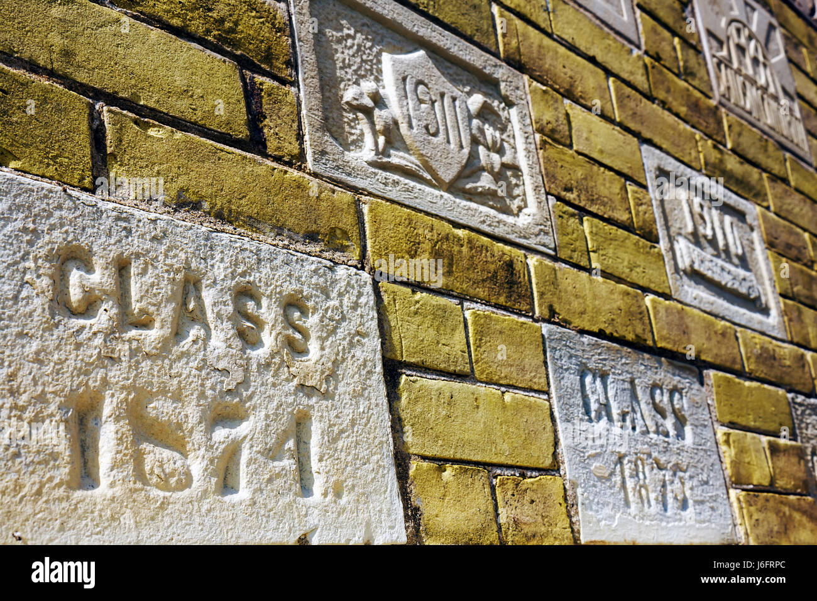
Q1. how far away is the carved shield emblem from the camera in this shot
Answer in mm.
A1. 1074 mm

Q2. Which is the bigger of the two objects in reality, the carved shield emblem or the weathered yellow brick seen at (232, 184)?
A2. the weathered yellow brick

